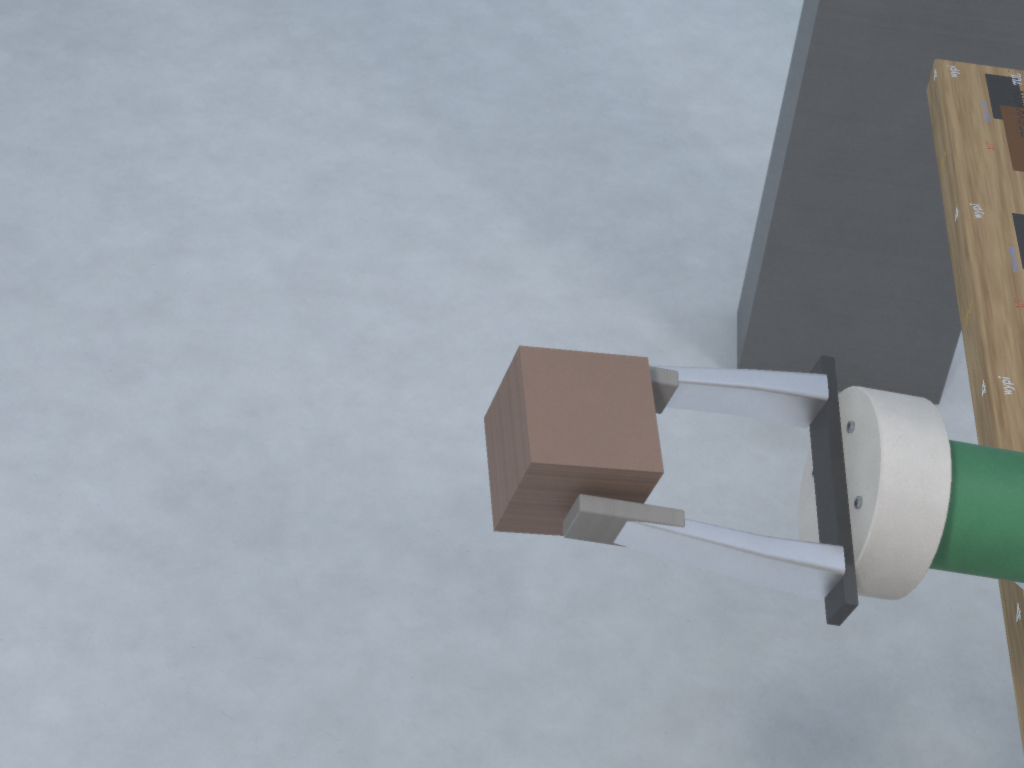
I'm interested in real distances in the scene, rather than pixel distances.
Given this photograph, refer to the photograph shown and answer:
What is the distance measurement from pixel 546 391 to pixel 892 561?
5.70 inches

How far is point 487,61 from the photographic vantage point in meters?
3.013

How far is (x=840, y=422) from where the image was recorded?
31.20 inches

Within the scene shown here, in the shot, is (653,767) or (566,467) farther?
(653,767)

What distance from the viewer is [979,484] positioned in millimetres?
772

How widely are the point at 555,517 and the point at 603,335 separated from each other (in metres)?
1.753

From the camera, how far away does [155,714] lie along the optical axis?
76.58 inches

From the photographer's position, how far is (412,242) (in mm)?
2619

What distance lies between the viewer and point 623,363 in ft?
2.484

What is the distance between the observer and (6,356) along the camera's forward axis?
2.349 metres

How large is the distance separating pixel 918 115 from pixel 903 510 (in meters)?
1.540

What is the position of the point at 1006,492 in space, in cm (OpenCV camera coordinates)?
(18.9, 4.1, 77.4)

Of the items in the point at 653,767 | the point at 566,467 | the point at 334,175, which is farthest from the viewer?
the point at 334,175

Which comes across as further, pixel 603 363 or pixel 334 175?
pixel 334 175

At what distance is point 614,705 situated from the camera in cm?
201.7

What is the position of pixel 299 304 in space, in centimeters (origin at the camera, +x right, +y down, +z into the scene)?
(-26.1, -9.8, 248.8)

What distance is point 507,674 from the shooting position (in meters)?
2.035

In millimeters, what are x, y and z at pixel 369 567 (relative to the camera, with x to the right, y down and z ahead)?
(-150, 193, 2135)

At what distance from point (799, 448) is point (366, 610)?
58.4 centimetres

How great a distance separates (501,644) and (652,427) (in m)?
1.347

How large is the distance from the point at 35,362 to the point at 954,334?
107.4 centimetres

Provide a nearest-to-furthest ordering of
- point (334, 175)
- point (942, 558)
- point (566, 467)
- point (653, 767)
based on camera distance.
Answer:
1. point (566, 467)
2. point (942, 558)
3. point (653, 767)
4. point (334, 175)
